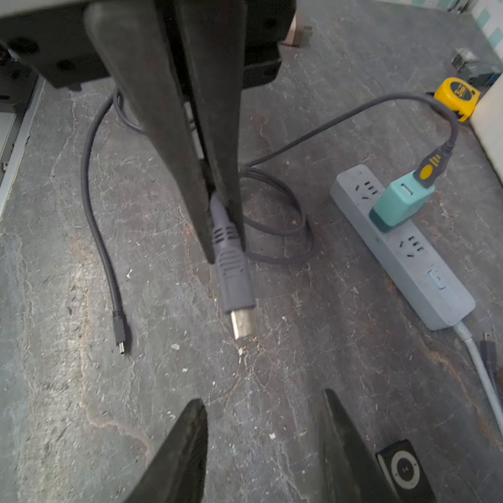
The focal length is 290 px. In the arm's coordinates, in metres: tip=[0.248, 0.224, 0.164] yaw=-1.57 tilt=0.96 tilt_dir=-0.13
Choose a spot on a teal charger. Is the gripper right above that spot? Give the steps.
Teal charger: at (399, 200)
Spot straight below the gripper: (222, 421)
Error right in the image ≈ 0.139 m
Error up in the image ≈ 0.161 m
Image right, in the arm's axes = (cos(yaw), sin(yaw)) = (cos(-1.57), sin(-1.57)) = (0.001, -1.000)
Image up, in the arm's axes = (-sin(yaw), cos(yaw)) = (1.000, 0.001)
Move = error right × image right + error up × image up = 0.139 × (0.001, -1.000) + 0.161 × (1.000, 0.001) = (0.161, -0.139) m
New position = tip + move = (0.248, 0.224) + (0.161, -0.139) = (0.409, 0.085) m
Length of the move = √(0.161² + (-0.139)²) = 0.213 m
Lined up (within 0.02 m)? 0.213 ≥ 0.02, so no
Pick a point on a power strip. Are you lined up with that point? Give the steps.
Power strip: at (434, 281)
Spot straight below the gripper: (222, 421)
Error right in the image ≈ 0.190 m
Error up in the image ≈ 0.110 m
Image right, in the arm's axes = (cos(yaw), sin(yaw)) = (cos(-1.57), sin(-1.57)) = (0.001, -1.000)
Image up, in the arm's axes = (-sin(yaw), cos(yaw)) = (1.000, 0.001)
Move = error right × image right + error up × image up = 0.190 × (0.001, -1.000) + 0.110 × (1.000, 0.001) = (0.110, -0.190) m
New position = tip + move = (0.248, 0.224) + (0.110, -0.190) = (0.358, 0.034) m
Length of the move = √(0.110² + (-0.190)²) = 0.220 m
Lined up (within 0.02 m)? 0.220 ≥ 0.02, so no
